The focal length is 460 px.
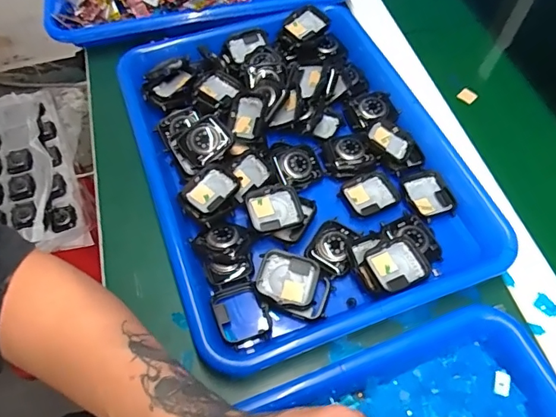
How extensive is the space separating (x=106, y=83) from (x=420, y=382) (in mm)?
417

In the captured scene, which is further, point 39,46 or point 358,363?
point 39,46

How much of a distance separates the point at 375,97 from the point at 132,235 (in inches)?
10.18

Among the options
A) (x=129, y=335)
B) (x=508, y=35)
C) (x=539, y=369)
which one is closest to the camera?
(x=129, y=335)

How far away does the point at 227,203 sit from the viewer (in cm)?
37.5

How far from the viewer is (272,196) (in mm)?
377

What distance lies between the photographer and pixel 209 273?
13.66 inches

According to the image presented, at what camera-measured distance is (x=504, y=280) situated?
357 mm

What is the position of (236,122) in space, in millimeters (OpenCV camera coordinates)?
(-39, -80, 424)

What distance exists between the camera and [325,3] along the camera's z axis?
1.613ft

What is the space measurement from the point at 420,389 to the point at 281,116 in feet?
0.833

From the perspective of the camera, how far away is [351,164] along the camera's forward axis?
392mm

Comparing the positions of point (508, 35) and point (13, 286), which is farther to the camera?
point (508, 35)

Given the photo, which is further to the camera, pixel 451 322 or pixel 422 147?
pixel 422 147

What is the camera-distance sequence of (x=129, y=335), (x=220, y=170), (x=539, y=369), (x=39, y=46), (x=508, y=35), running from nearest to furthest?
(x=129, y=335)
(x=539, y=369)
(x=220, y=170)
(x=508, y=35)
(x=39, y=46)

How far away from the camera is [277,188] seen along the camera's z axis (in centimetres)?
37.8

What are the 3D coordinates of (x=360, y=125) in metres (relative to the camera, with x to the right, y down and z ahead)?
(0.076, -0.076, 0.422)

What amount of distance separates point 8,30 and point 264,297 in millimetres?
1338

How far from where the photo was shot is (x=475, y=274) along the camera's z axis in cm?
33.1

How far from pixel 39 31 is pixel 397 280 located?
1.356m

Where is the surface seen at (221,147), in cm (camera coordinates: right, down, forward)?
(-4.8, -5.3, 39.2)

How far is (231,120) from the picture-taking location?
0.421m

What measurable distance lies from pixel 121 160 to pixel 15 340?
213 millimetres
